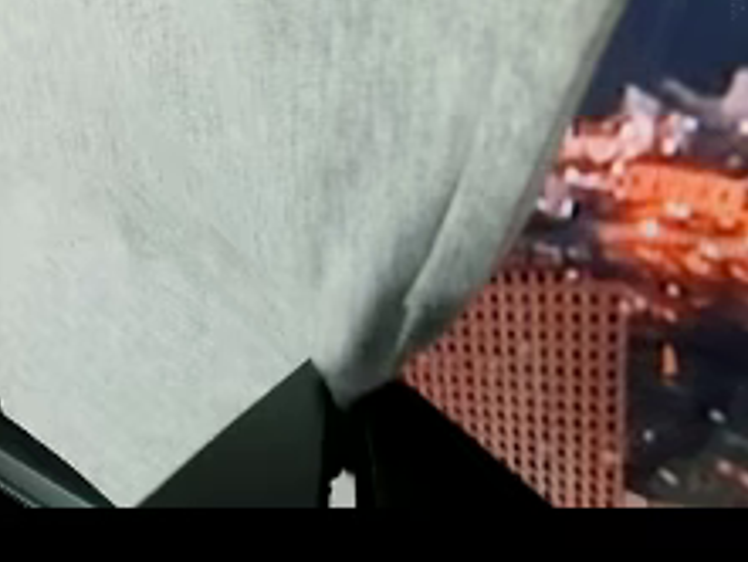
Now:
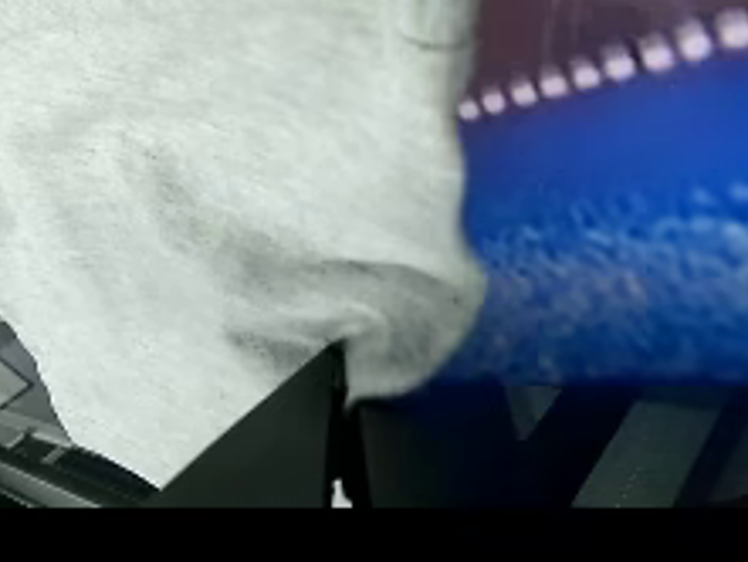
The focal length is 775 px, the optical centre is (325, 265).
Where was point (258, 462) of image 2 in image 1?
on the gripper
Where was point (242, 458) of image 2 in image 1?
on the gripper
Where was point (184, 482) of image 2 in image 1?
on the gripper
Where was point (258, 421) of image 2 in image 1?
on the gripper
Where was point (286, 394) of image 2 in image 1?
on the gripper
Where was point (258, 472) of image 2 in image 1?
on the gripper
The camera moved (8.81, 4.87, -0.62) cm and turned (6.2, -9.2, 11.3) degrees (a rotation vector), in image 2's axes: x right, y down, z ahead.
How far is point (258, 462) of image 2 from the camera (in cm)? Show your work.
Match in image 1: it moves with the camera, so can't triangulate
Depth ≈ 13.7 cm
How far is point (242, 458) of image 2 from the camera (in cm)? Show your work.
Match in image 1: it moves with the camera, so can't triangulate
Depth ≈ 13.8 cm
